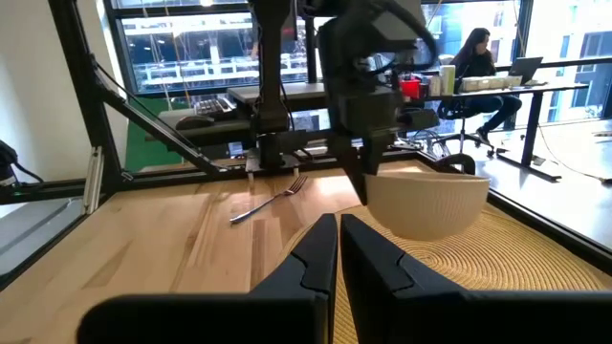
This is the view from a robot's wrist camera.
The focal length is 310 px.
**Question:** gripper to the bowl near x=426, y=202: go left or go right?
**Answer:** Right

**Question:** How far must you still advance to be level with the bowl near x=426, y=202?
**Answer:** 181 mm

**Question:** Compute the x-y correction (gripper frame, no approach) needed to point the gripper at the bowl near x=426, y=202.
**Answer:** Right: 102 mm, then down: 79 mm

